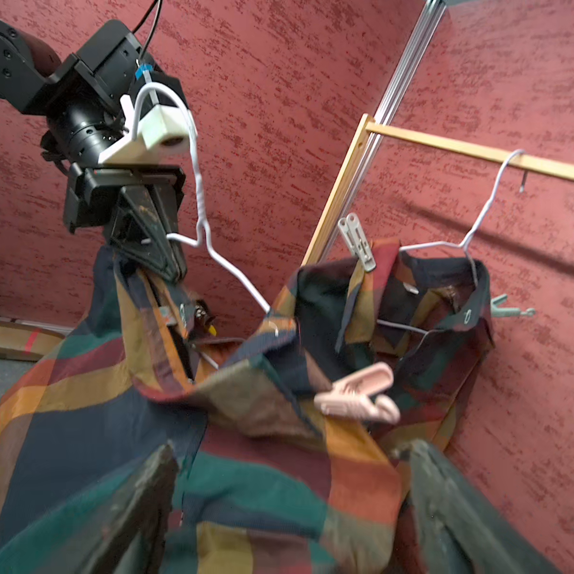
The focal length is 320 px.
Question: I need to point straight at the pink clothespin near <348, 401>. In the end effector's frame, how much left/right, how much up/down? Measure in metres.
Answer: right: 0.036 metres, then down: 0.067 metres

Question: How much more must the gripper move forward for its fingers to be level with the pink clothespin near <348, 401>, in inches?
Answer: 3.5 inches

